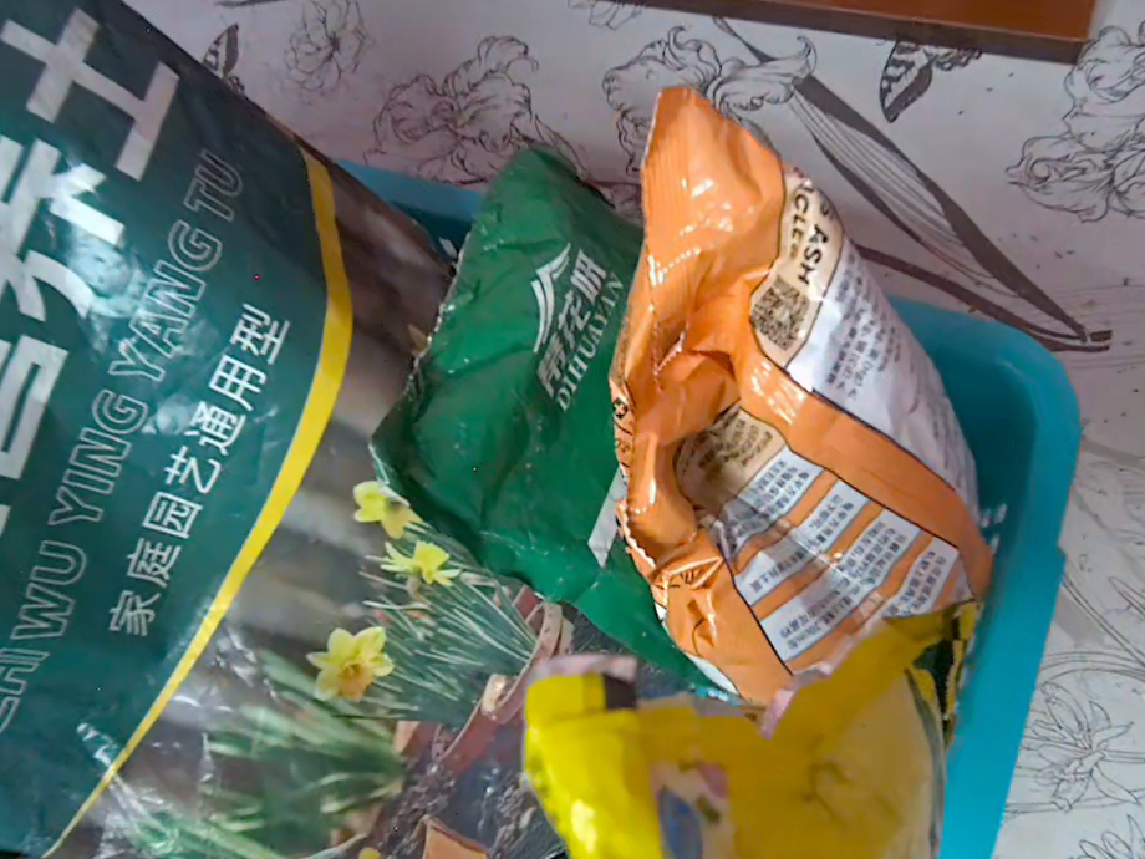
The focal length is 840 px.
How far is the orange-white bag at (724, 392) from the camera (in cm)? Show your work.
Actual size ≈ 7.6 cm
Edge pixels: (616, 446), (892, 309)
Apparent size = √((892 − 616)² + (446 − 309)²) = 308 px
Depth = focal length × actual size ÷ apparent size = 840 × 7.6 ÷ 308 = 20.7 cm
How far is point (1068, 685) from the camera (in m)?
0.346
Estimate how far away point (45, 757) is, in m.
0.216
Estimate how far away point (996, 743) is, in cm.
24.9
